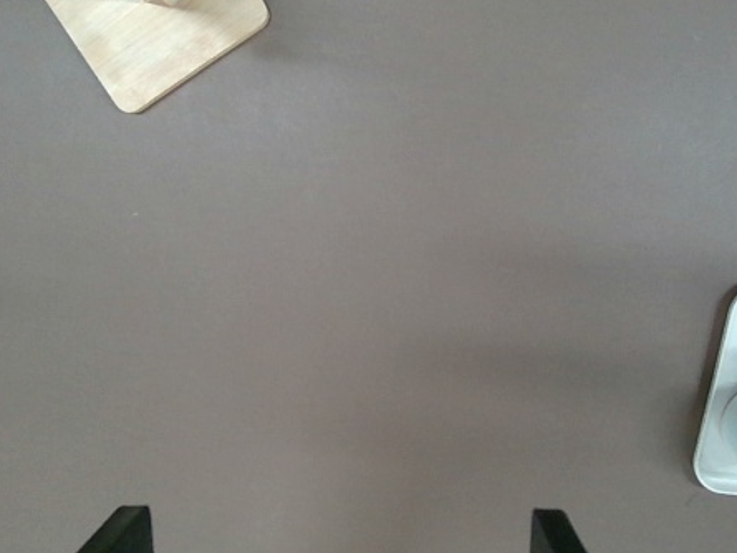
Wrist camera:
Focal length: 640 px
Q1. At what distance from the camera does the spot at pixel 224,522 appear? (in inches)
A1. approx. 26.1 inches

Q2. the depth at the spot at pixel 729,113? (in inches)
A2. approx. 22.8 inches

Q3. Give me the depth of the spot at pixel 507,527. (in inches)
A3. approx. 25.8 inches

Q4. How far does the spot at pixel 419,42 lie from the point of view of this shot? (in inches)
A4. approx. 22.7 inches

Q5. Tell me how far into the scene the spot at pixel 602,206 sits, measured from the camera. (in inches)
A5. approx. 23.5 inches

